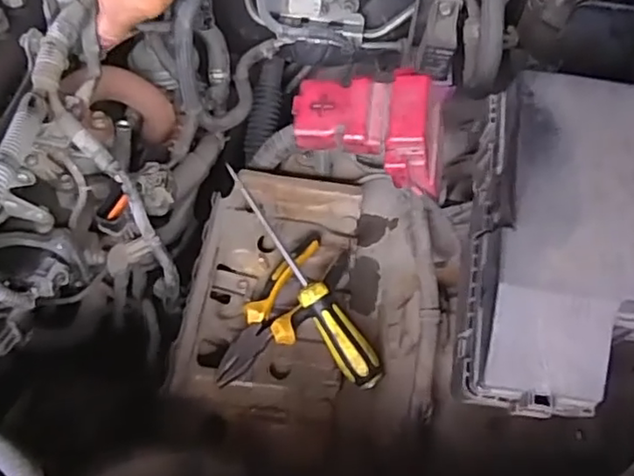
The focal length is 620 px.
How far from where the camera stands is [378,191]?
669 mm

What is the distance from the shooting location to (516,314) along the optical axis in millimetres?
370

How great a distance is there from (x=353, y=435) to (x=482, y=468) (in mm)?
115

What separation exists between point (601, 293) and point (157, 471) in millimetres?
331

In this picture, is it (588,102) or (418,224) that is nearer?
(588,102)

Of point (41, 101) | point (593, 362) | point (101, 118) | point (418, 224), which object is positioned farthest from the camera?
point (101, 118)

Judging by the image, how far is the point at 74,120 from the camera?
48.9 centimetres

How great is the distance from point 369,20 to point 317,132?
0.288 m

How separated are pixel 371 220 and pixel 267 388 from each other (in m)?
0.213

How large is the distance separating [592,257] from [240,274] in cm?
35.1

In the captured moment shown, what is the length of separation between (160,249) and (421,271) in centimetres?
23.4

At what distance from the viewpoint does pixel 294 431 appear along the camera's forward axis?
0.549m

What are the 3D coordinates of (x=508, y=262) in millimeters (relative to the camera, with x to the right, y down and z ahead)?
(117, 15, 375)

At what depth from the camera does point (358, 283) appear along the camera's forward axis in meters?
0.632

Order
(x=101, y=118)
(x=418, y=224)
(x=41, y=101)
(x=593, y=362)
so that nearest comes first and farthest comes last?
1. (x=593, y=362)
2. (x=41, y=101)
3. (x=418, y=224)
4. (x=101, y=118)

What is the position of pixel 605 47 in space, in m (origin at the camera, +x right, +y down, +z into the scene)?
(0.230, -0.151, 0.485)

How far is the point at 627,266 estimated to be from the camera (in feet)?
1.233

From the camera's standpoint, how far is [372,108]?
448 millimetres

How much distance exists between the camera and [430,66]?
2.056 feet

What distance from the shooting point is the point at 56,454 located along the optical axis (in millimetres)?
493

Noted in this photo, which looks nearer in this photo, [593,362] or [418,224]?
[593,362]

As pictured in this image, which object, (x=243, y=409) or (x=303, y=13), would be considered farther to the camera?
(x=303, y=13)

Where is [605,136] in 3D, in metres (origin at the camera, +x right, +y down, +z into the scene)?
(0.188, -0.066, 0.397)
